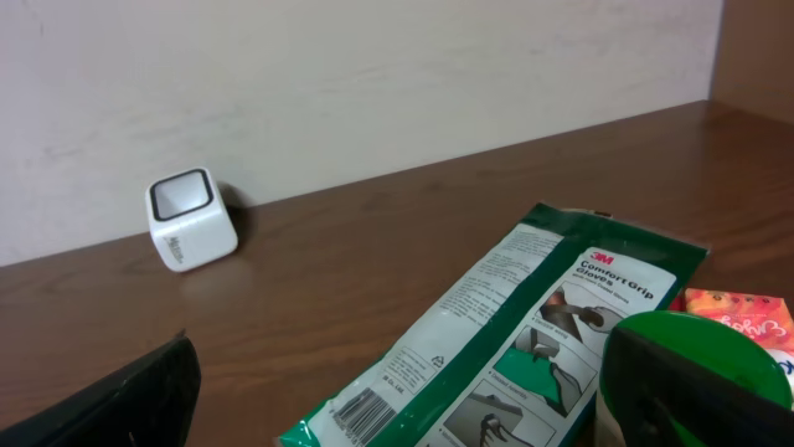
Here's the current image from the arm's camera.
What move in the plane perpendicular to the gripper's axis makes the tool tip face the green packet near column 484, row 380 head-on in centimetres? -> 5.6 cm right, then 12.3 cm down
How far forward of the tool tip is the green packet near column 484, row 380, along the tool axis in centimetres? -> 11.5 cm
